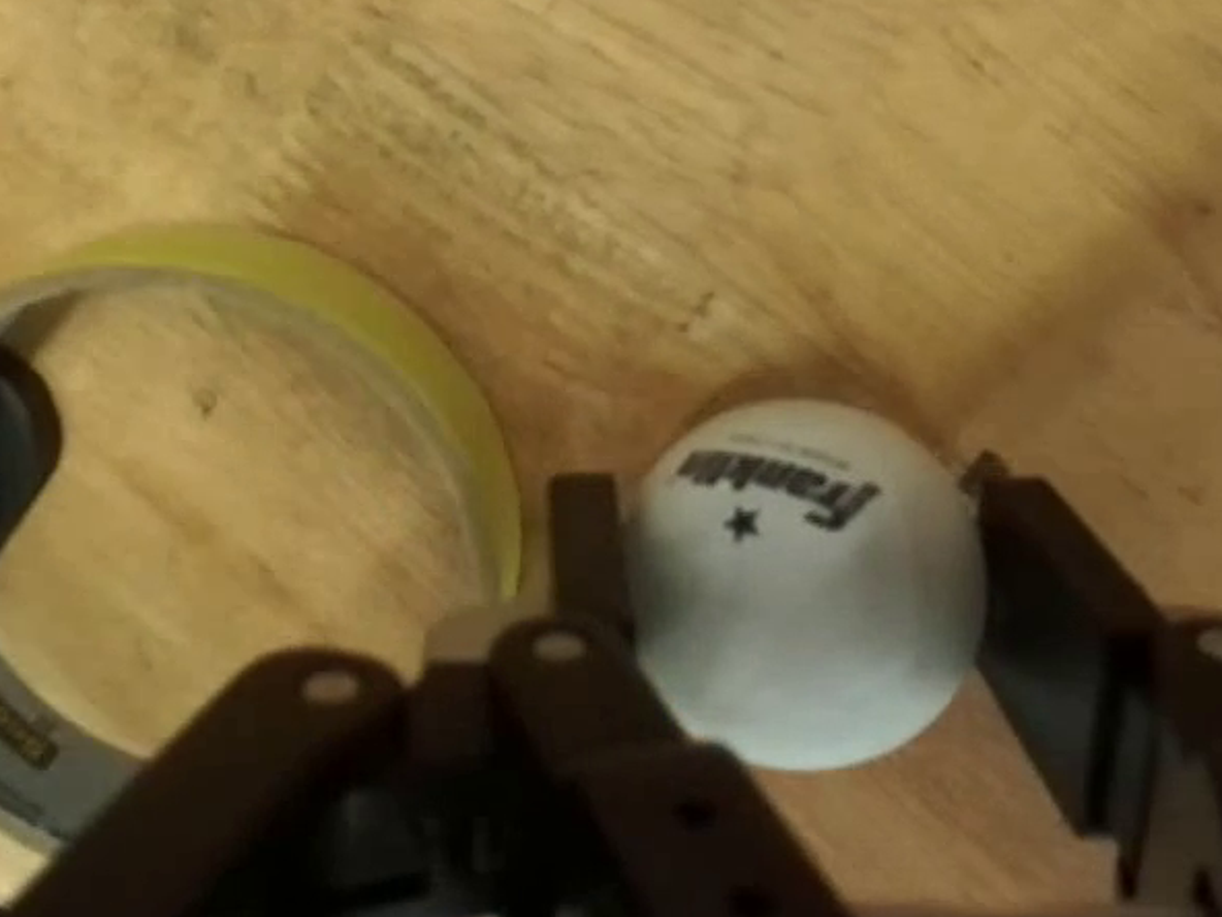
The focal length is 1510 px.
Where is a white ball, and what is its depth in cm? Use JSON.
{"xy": [812, 587], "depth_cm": 14.7}
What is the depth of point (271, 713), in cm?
11.4
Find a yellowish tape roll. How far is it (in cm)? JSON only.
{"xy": [13, 756], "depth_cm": 20.5}
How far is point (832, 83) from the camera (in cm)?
17.8
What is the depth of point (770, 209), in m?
0.183
